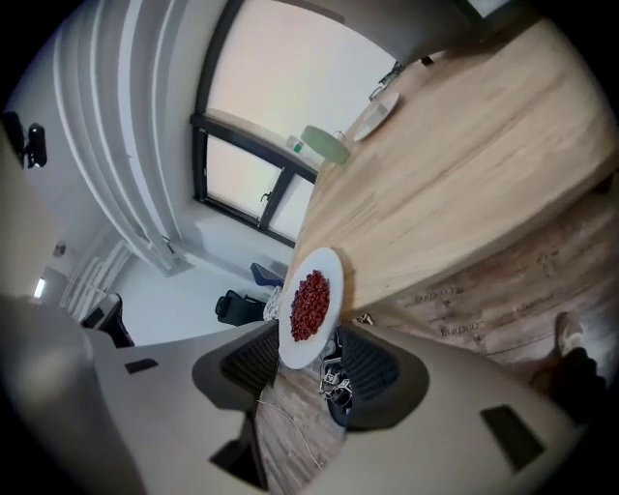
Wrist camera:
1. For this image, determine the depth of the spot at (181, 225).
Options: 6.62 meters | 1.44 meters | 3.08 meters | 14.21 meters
1.44 meters
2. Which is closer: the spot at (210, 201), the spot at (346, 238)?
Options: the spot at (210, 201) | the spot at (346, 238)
the spot at (346, 238)
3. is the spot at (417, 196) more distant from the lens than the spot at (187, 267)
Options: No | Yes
No
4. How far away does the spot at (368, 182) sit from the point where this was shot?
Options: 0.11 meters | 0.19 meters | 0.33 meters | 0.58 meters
0.19 meters
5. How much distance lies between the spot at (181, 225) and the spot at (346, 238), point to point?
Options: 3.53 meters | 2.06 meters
2.06 meters
